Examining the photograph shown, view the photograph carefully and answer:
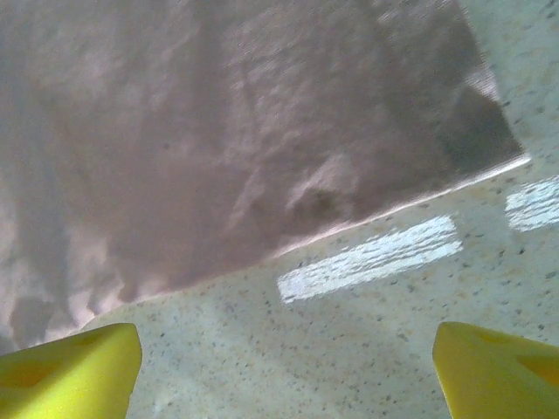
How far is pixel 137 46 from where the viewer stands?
0.163m

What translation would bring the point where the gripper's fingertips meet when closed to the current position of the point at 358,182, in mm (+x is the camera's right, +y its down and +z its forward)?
(32, -48, 55)

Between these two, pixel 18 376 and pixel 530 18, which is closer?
pixel 18 376

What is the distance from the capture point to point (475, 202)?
13.3 cm

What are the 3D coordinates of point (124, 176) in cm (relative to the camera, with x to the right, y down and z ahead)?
(-9.3, -2.2, 20.2)

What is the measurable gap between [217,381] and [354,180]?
0.192m

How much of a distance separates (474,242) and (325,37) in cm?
10.1

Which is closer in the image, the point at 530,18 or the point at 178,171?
the point at 530,18

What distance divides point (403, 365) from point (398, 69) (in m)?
0.146

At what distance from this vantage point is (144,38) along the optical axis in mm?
159

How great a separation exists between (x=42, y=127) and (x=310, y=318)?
7.95 inches

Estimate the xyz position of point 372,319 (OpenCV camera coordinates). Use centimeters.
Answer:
(4.7, 5.5, 17.5)

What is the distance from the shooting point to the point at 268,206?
0.170 metres

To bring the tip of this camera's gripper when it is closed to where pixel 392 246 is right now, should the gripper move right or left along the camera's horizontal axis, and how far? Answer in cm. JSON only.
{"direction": "right", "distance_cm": 4.9}

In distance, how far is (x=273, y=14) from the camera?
0.133 m

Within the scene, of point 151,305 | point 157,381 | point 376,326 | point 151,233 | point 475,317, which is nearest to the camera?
point 475,317

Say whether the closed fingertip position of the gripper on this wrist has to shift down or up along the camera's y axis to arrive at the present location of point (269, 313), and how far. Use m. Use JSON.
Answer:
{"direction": "down", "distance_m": 0.025}

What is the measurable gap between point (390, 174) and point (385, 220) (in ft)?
0.071

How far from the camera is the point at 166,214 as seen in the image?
201mm

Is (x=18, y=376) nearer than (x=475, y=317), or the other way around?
(x=18, y=376)

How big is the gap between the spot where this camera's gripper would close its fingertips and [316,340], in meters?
0.112

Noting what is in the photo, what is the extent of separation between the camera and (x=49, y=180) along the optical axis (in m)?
0.231

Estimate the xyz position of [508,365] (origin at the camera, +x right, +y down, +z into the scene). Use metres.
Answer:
(0.044, 0.030, 0.066)

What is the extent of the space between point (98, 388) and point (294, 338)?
141mm

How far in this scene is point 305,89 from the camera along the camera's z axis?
140 mm

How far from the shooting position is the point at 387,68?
0.414 ft

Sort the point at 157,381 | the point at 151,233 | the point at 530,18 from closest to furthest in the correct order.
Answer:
the point at 530,18 < the point at 151,233 < the point at 157,381
